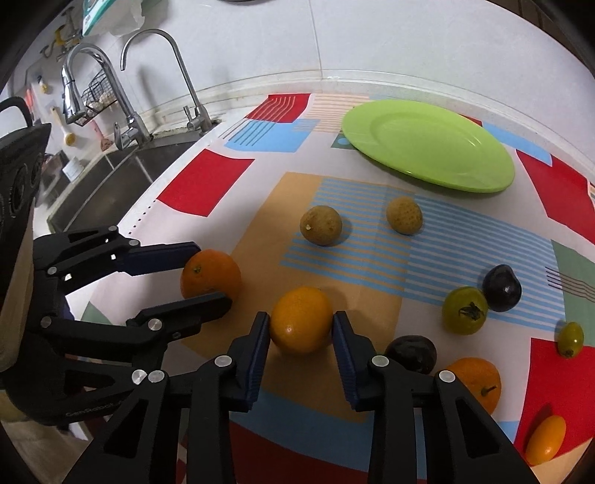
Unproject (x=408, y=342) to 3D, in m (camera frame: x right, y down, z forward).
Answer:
(0.052, 0.042, 0.097)

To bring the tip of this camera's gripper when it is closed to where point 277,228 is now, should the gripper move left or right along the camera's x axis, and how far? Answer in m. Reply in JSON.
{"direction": "left", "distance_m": 0.019}

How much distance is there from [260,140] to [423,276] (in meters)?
0.256

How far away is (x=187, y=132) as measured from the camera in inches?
16.07

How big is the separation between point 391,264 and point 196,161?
0.820 ft

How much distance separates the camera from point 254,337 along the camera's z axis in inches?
3.71

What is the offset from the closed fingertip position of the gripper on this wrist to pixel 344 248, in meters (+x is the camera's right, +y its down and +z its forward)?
(0.029, -0.042, 0.028)

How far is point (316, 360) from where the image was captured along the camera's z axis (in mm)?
118

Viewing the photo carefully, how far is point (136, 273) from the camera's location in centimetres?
11.9

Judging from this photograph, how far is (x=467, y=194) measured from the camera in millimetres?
169

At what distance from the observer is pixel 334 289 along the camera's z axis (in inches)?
5.57

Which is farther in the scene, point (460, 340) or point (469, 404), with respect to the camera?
point (460, 340)

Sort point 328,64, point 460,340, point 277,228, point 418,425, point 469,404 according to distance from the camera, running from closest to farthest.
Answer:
1. point 469,404
2. point 418,425
3. point 460,340
4. point 277,228
5. point 328,64

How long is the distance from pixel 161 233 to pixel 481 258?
0.283 m

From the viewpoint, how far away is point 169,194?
0.220m

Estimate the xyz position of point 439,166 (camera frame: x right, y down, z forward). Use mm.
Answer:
(140, -90, 188)

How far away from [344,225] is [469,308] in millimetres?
107

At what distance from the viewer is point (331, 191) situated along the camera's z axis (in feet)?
0.632

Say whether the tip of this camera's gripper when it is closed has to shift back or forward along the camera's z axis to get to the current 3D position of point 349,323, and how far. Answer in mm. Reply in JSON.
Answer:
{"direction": "back", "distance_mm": 25}

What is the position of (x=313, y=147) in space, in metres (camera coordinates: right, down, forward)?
(0.014, -0.123, 0.240)

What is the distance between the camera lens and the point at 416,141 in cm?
21.9

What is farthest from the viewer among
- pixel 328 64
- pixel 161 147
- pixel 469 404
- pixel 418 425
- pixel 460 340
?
pixel 161 147

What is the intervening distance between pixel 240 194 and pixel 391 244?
14.4 cm

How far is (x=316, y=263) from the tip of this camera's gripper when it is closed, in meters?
0.042

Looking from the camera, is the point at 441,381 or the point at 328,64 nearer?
the point at 441,381

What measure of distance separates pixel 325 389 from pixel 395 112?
330mm
